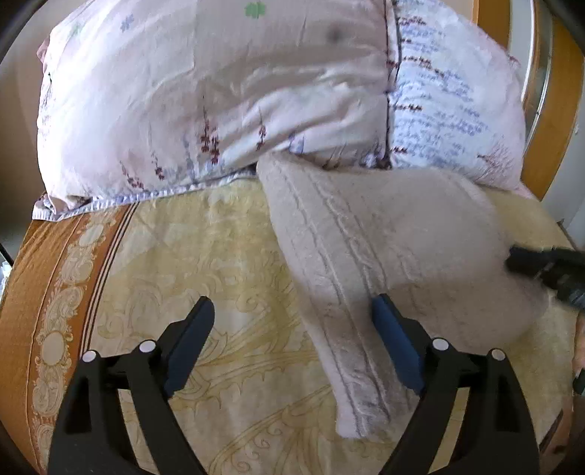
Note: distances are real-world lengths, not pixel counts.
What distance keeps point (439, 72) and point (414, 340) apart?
36.4 cm

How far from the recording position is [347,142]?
0.249m

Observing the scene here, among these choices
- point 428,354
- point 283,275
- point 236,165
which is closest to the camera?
point 428,354

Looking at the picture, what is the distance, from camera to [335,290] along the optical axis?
11.8 cm

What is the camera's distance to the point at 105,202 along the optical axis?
238 mm

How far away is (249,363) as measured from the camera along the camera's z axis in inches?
5.25

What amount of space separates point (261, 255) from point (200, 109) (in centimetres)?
15.7

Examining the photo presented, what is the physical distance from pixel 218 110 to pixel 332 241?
0.587 ft

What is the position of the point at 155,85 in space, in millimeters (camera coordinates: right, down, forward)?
(-130, -144, 153)

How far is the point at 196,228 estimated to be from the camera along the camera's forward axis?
0.715ft

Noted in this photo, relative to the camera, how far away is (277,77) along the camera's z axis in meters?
0.201

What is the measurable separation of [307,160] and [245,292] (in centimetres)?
15.6

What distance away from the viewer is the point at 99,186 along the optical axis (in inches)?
7.86

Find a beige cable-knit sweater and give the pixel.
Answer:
(369, 250)

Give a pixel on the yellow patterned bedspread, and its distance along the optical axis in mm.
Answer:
(205, 257), 192 mm

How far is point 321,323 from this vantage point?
114 mm

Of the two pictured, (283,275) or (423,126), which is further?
(423,126)

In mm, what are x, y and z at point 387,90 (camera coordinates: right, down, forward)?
(138, -215, 266)

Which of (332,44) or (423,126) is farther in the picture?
(423,126)
